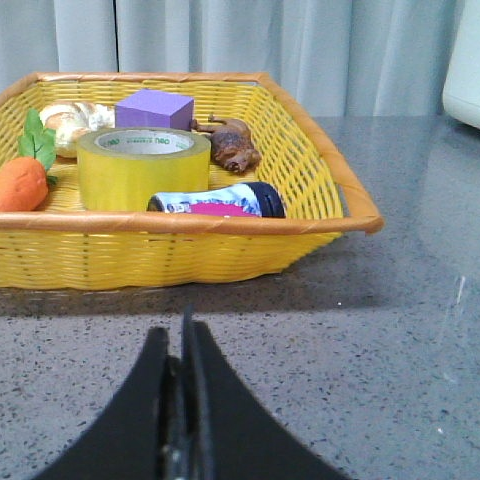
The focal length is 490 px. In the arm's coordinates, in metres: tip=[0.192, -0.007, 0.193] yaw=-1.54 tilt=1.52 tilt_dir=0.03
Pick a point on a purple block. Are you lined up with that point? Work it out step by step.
Purple block: at (147, 107)
Spot straight below the gripper: below the image
Offset right in the image ≈ -0.027 m
Offset up in the image ≈ 0.379 m
Image right, in the arm's axes = (cos(yaw), sin(yaw)) = (cos(-1.54), sin(-1.54)) = (0.031, -1.000)
Image up, in the arm's axes = (-sin(yaw), cos(yaw)) = (1.000, 0.031)
Move = offset right * image right + offset up * image up = -0.027 * (0.031, -1.000) + 0.379 * (1.000, 0.031) = (0.378, 0.039) m
Goal = tip + move = (0.192, -0.007) + (0.378, 0.039) = (0.570, 0.032) m
Length of the move = sqrt(0.378^2 + 0.039^2) = 0.380 m
Lined up (within 0.02 m)? 0.380 >= 0.02, so no
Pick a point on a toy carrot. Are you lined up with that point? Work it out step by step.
Toy carrot: at (18, 189)
Spot straight below the gripper: below the image
Offset right in the image ≈ -0.121 m
Offset up in the image ≈ 0.257 m
Image right, in the arm's axes = (cos(yaw), sin(yaw)) = (cos(-1.54), sin(-1.54)) = (0.031, -1.000)
Image up, in the arm's axes = (-sin(yaw), cos(yaw)) = (1.000, 0.031)
Move = offset right * image right + offset up * image up = -0.121 * (0.031, -1.000) + 0.257 * (1.000, 0.031) = (0.253, 0.129) m
Goal = tip + move = (0.192, -0.007) + (0.253, 0.129) = (0.445, 0.122) m
Length of the move = sqrt(0.253^2 + 0.129^2) = 0.284 m
Lined up (within 0.02 m)? 0.284 >= 0.02, so no
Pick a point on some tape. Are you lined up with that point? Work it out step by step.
Tape: at (127, 165)
Spot straight below the gripper: below the image
Offset right in the image ≈ -0.037 m
Offset up in the image ≈ 0.255 m
Image right, in the arm's axes = (cos(yaw), sin(yaw)) = (cos(-1.54), sin(-1.54)) = (0.031, -1.000)
Image up, in the arm's axes = (-sin(yaw), cos(yaw)) = (1.000, 0.031)
Move = offset right * image right + offset up * image up = -0.037 * (0.031, -1.000) + 0.255 * (1.000, 0.031) = (0.254, 0.045) m
Goal = tip + move = (0.192, -0.007) + (0.254, 0.045) = (0.446, 0.038) m
Length of the move = sqrt(0.254^2 + 0.045^2) = 0.258 m
Lined up (within 0.02 m)? 0.258 >= 0.02, so no
